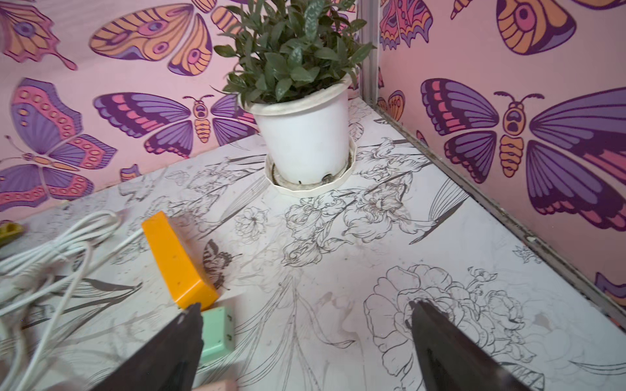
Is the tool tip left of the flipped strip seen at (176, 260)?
No.
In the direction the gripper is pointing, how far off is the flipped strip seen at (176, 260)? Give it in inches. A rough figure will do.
5 in.
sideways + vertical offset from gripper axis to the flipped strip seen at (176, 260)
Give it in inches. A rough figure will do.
Left: 6 in, then down: 4 in.
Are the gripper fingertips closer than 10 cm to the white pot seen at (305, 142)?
No.
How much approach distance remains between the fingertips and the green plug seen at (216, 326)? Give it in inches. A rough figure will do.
3 in.
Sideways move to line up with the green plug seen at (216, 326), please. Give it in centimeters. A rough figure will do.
Left: 9 cm.
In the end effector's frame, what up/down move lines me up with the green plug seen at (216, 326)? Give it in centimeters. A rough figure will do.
Down: 13 cm.
